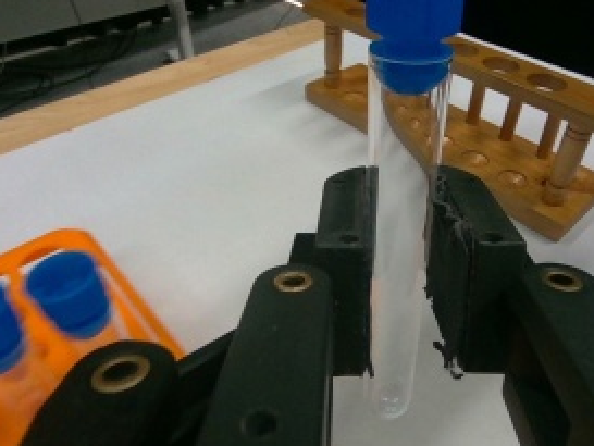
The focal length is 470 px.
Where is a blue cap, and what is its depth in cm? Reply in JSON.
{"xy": [64, 286], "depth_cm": 11.2}
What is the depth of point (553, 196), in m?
0.291
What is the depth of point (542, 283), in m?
0.070
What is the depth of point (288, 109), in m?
0.402
